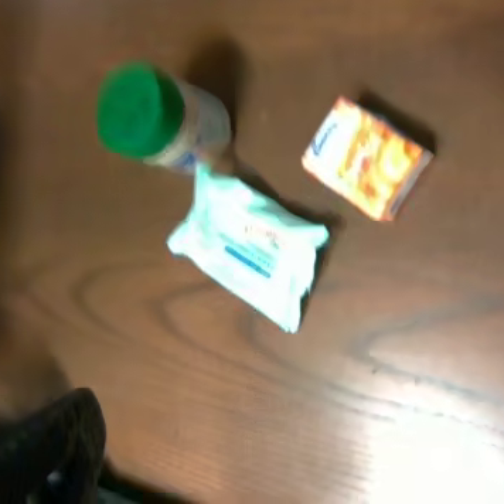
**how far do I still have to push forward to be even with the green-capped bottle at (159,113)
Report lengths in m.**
Approximately 0.233 m

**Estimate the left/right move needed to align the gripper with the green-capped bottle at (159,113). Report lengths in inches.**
4.2 in left

